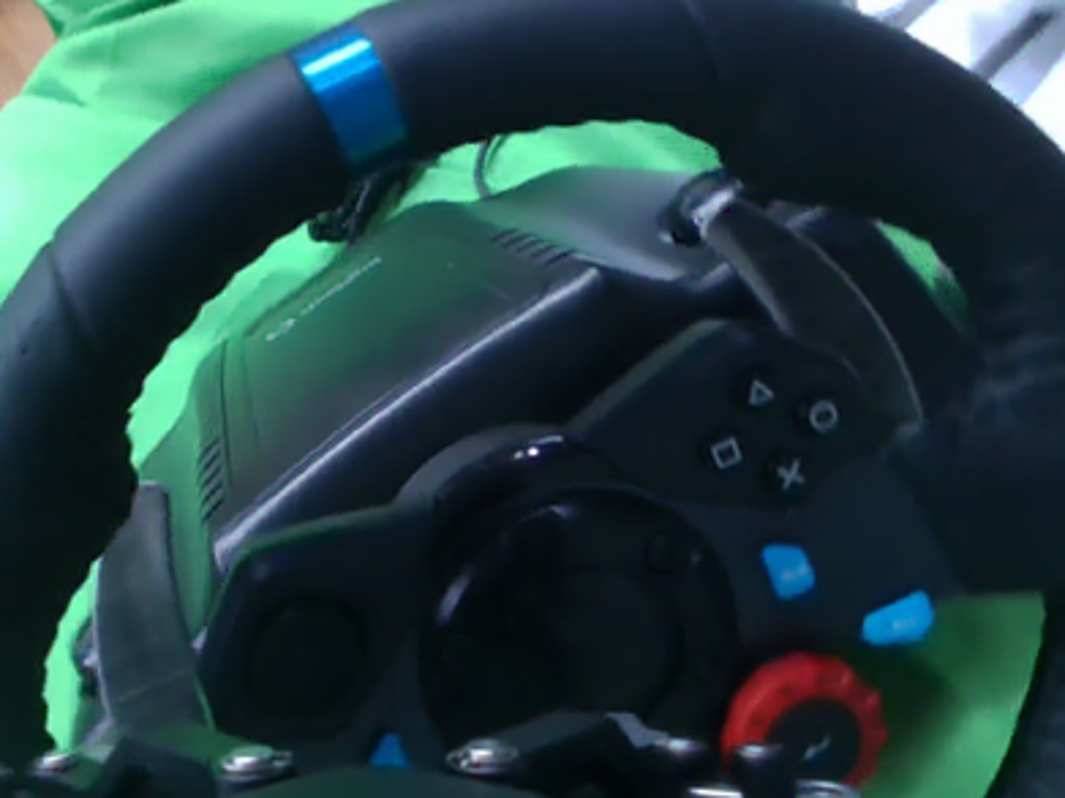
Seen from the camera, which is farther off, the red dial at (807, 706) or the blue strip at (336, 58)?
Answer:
red dial
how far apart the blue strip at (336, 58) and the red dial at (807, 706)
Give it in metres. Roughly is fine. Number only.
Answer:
0.17
